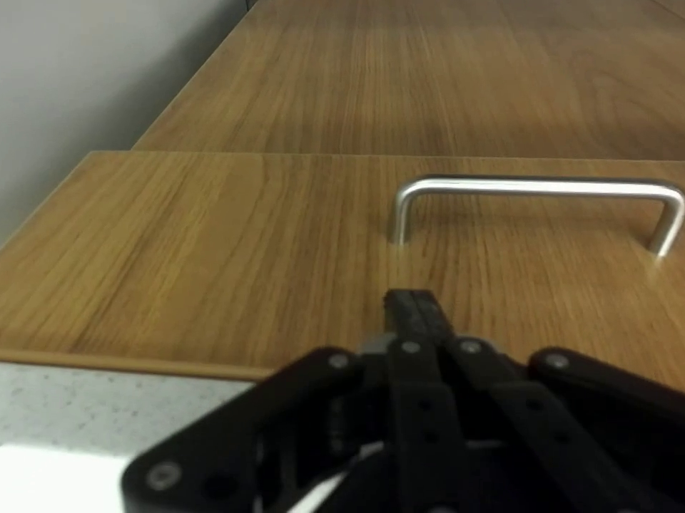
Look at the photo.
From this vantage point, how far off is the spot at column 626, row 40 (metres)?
The depth is 0.485 meters.
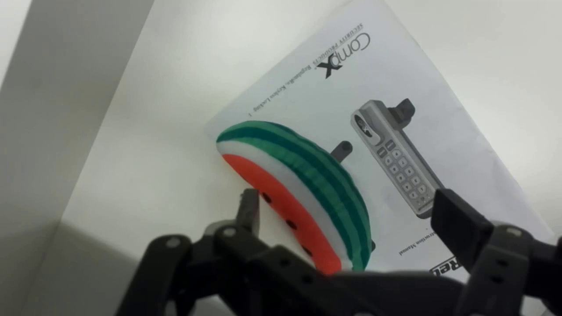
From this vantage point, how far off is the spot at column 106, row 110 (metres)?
The depth is 0.239 meters.
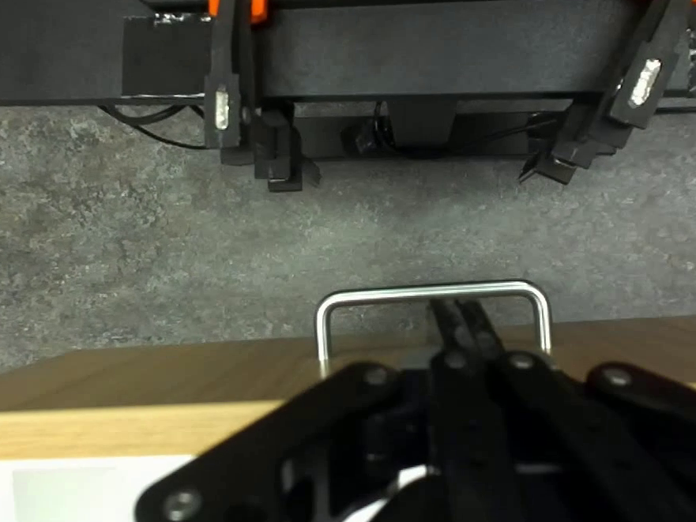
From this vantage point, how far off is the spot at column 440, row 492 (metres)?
The depth is 0.084 meters.
